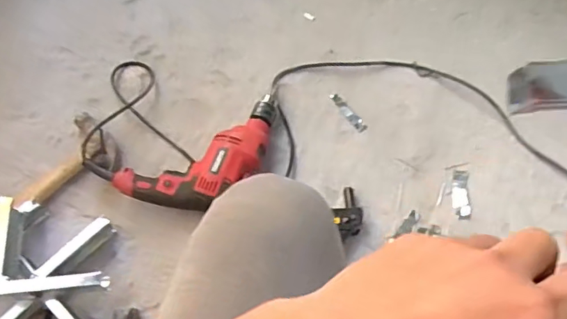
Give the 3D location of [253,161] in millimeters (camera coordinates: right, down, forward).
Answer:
(-48, 3, 792)

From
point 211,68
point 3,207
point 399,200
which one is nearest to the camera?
point 3,207

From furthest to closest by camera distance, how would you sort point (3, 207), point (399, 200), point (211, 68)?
point (211, 68) > point (399, 200) > point (3, 207)

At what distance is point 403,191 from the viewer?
83.0 cm

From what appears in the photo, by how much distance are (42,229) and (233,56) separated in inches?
17.46

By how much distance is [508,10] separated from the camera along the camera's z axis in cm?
98.8

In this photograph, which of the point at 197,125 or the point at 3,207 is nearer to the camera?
the point at 3,207

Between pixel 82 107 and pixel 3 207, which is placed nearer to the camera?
pixel 3 207

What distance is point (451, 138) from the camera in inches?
34.08

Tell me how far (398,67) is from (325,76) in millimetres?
136

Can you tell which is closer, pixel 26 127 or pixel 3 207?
pixel 3 207

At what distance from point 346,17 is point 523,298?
84.3 cm

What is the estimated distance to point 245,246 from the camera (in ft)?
1.187

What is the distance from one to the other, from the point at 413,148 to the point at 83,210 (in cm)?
56.0

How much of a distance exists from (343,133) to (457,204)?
22.1cm

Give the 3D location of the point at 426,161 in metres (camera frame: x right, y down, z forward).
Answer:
(0.242, 0.004, 0.851)

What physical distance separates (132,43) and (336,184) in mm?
458

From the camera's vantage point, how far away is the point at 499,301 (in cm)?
18.3

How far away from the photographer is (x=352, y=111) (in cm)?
88.3

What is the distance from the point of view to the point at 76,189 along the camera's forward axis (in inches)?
31.68

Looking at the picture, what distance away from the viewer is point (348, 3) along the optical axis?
978mm

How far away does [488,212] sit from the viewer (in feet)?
2.692

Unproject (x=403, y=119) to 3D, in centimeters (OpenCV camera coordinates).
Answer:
(20.9, -6.9, 87.6)
